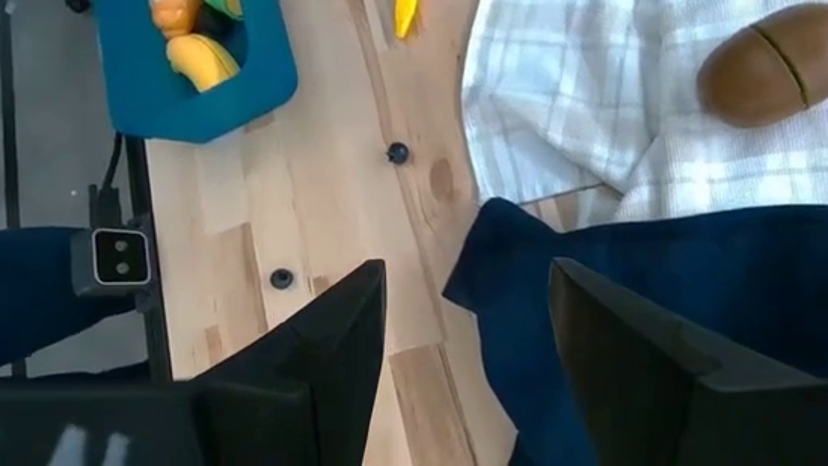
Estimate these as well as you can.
The arm's lateral step to align the jaws with the brown ball near 785,64 is 152 mm to the right.
For pointing at the yellow banana near 198,56, the required shift in the wrist image is up.
Relative to the gripper, the yellow banana near 198,56 is on the left.
